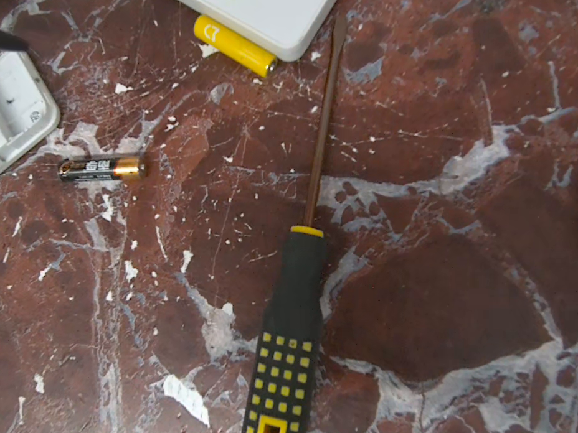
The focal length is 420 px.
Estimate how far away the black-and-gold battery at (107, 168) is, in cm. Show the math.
Real size ~ 4.4 cm
Edges: (58, 170), (145, 168)
Apparent size = sqrt((145 - 58)**2 + (170 - 168)**2) = 87 px
Distance = focal length * real size / apparent size = 420 * 4.4 / 87 = 21.2 cm
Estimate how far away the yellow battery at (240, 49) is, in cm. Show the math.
Real size ~ 4.4 cm
Edges: (195, 23), (272, 68)
Apparent size = sqrt((272 - 195)**2 + (68 - 23)**2) = 89 px
Distance = focal length * real size / apparent size = 420 * 4.4 / 89 = 20.8 cm
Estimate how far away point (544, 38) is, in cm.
18.6
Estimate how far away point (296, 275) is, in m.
0.173
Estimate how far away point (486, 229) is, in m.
0.181
